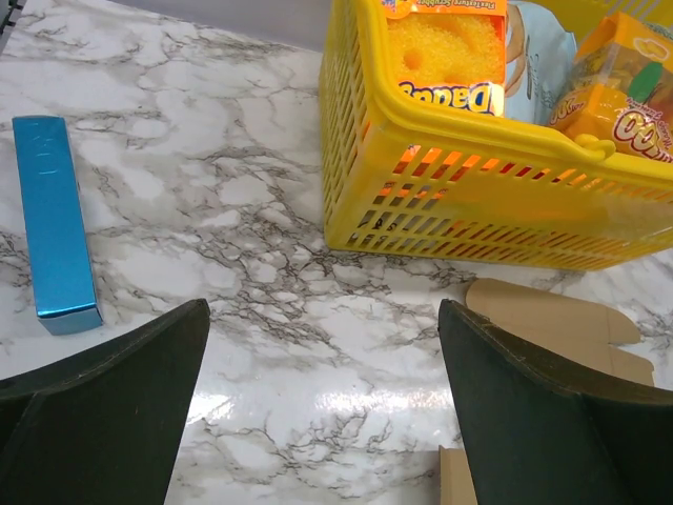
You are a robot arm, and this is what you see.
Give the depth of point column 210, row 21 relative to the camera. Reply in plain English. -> Measured from the camera, point column 210, row 21 is 540 mm away.
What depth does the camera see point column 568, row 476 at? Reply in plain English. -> In this image, the depth of point column 568, row 476 is roughly 67 mm.
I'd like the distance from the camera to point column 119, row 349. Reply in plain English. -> Seen from the camera, point column 119, row 349 lies at a depth of 96 mm.
